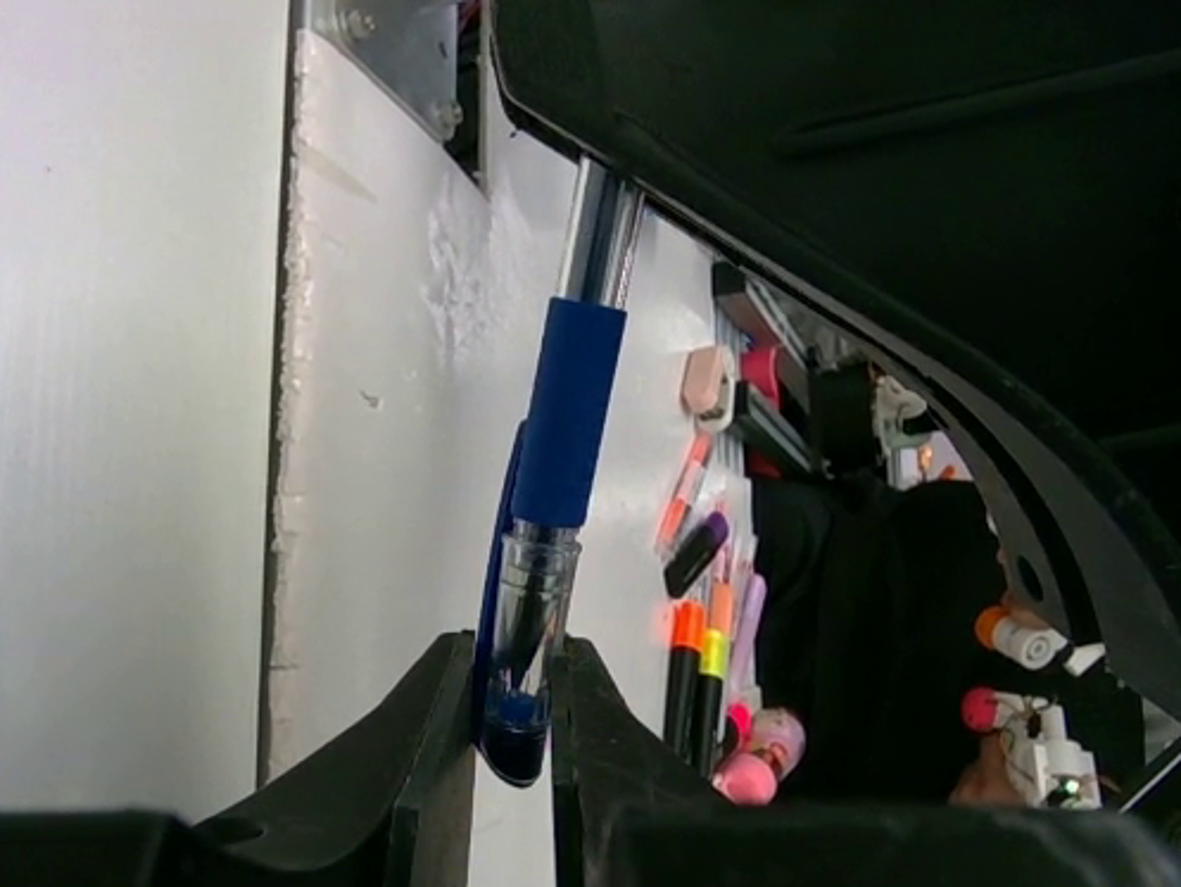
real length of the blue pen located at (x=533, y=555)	3.2 in
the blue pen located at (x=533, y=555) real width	0.4 in
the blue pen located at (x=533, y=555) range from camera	4.8 in
